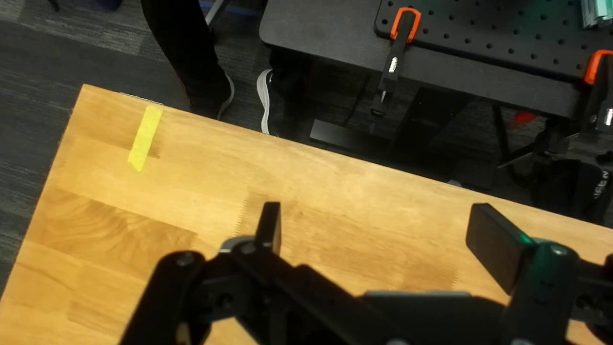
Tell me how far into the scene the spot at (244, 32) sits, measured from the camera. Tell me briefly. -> The scene depth at the spot at (244, 32) is 1346 millimetres.
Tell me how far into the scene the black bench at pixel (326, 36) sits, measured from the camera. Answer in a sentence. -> The scene depth at the black bench at pixel (326, 36) is 465 millimetres.
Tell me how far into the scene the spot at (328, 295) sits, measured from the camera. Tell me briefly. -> The scene depth at the spot at (328, 295) is 86 millimetres.
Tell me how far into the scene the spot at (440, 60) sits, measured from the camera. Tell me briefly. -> The scene depth at the spot at (440, 60) is 443 millimetres.
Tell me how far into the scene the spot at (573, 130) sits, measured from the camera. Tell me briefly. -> The scene depth at the spot at (573, 130) is 420 millimetres.
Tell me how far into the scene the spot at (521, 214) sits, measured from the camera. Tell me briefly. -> The scene depth at the spot at (521, 214) is 413 millimetres.
